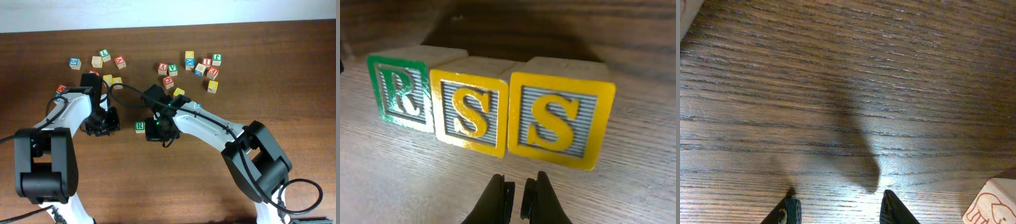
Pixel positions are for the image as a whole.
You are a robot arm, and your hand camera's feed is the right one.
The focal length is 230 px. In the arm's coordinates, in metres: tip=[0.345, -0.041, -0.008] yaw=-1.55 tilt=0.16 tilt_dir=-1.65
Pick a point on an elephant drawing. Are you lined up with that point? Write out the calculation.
Elephant drawing: at (1007, 218)
Where the gripper would land: (828, 199)
Error right in the image: about 0.079 m
Error up in the image: about -0.008 m
Image right, in the arm's axes = (cos(yaw), sin(yaw)) = (cos(-1.55), sin(-1.55)) = (0.021, -1.000)
Image up, in the arm's axes = (-sin(yaw), cos(yaw)) = (1.000, 0.021)
Move = error right * image right + error up * image up = 0.079 * (0.021, -1.000) + (-0.008) * (1.000, 0.021) = (-0.006, -0.079) m
New position = tip + move = (0.345, -0.041) + (-0.006, -0.079) = (0.339, -0.120) m
Length of the move = sqrt((-0.006)^2 + (-0.079)^2) = 0.079 m
Lined up (within 0.02 m)? 0.079 >= 0.02, so no
